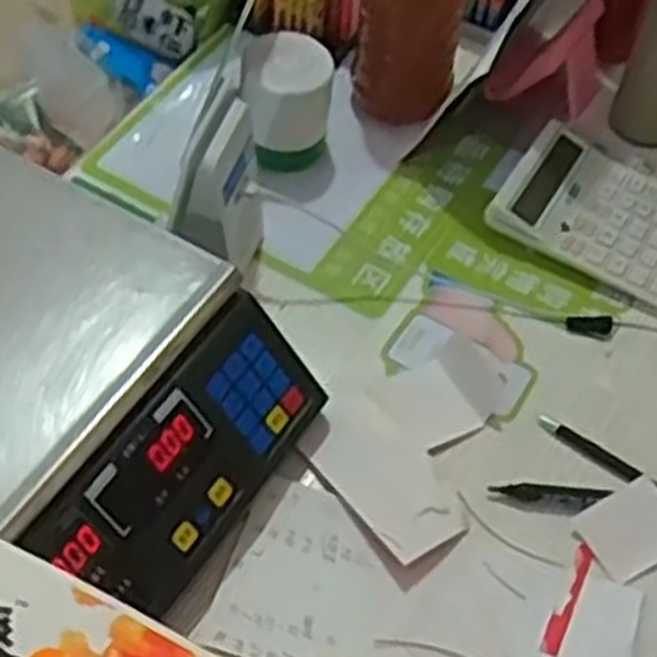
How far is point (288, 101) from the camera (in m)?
0.782
